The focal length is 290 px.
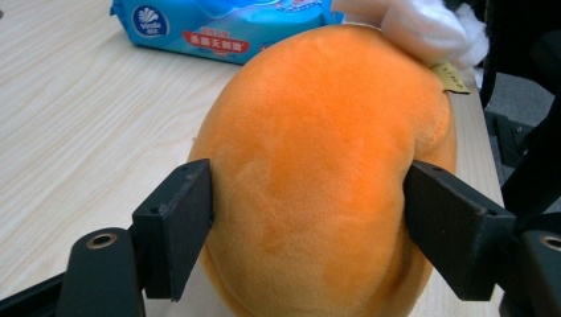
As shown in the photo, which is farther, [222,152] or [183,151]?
[183,151]

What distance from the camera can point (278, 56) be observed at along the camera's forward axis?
0.298 feet

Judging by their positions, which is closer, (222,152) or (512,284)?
(512,284)

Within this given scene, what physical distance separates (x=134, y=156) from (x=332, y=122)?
17.1 cm

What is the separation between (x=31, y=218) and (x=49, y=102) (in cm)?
10.8

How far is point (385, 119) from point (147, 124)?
19.5 cm

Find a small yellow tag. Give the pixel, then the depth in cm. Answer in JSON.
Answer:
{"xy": [451, 77], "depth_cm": 9.5}

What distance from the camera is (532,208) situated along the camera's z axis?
1.272ft

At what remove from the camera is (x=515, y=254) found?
0.062 m

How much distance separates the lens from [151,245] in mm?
64

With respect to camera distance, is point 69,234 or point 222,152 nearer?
point 222,152

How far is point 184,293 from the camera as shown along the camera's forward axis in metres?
0.150

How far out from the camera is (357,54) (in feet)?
0.283

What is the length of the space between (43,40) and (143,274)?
33.1cm

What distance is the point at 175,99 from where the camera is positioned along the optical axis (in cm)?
24.3

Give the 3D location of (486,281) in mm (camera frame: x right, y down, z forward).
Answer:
(48, 29, 67)

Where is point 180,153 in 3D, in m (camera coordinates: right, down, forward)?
(-0.072, -0.004, 0.207)

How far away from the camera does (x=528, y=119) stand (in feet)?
4.236
